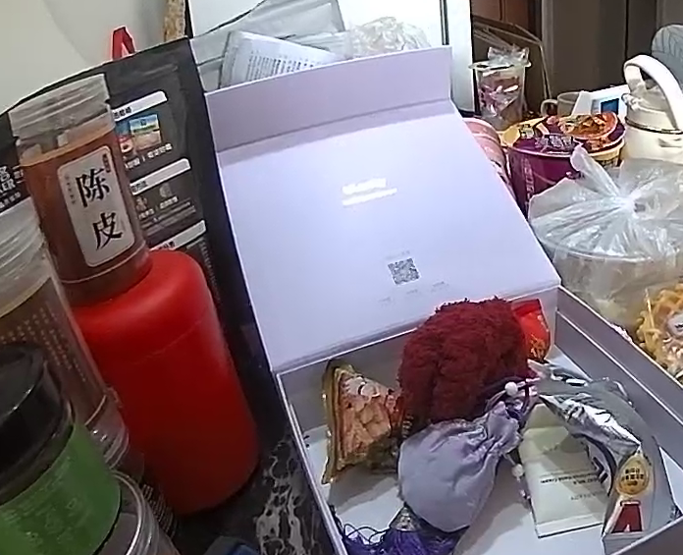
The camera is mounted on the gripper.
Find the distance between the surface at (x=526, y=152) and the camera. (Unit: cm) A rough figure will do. The camera is 58 cm from the surface at (x=526, y=152).
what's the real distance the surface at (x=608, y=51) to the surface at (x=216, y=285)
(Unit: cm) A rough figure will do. Roughly 321 cm.
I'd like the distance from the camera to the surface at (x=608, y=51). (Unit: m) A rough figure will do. Depth: 2.97 m.
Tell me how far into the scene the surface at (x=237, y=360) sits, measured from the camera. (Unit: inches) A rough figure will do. Looks like 20 in.
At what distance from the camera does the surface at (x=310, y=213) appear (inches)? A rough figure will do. Its depth is about 19 in.
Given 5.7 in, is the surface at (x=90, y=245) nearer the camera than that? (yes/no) No.
